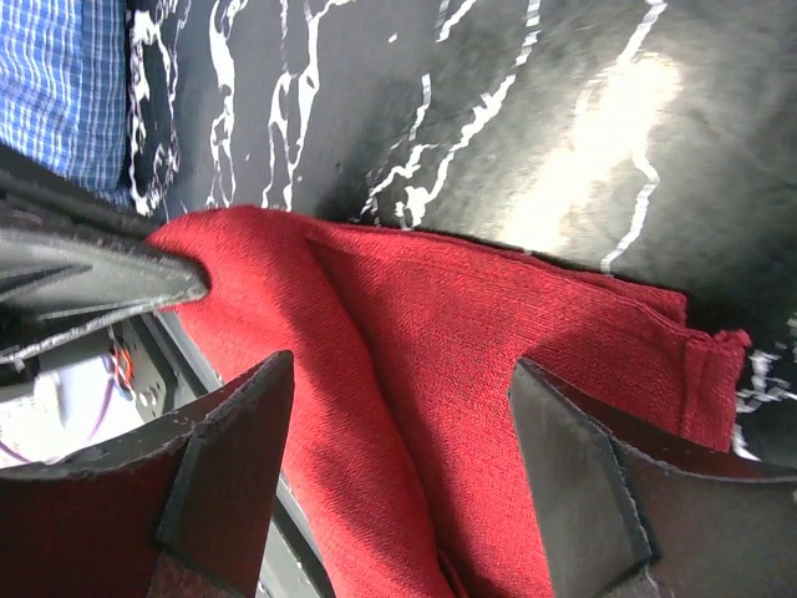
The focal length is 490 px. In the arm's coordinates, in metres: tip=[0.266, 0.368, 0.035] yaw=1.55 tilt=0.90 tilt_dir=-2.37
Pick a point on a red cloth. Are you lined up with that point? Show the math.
Red cloth: pixel (405, 327)
Spot straight below the gripper: (442, 347)
Offset right in the image ≈ -0.016 m
Offset up in the image ≈ 0.004 m
Image right, in the arm's axes = (cos(yaw), sin(yaw)) = (cos(1.55), sin(1.55)) = (0.021, 1.000)
Image up, in the arm's axes = (-sin(yaw), cos(yaw)) = (-1.000, 0.021)
Move = offset right * image right + offset up * image up = -0.016 * (0.021, 1.000) + 0.004 * (-1.000, 0.021) = (-0.004, -0.016) m
Goal = tip + move = (0.266, 0.368) + (-0.004, -0.016) = (0.262, 0.352) m
Length of the move = sqrt((-0.004)^2 + (-0.016)^2) = 0.016 m
Lined up (within 0.02 m)? 0.016 < 0.02, so yes
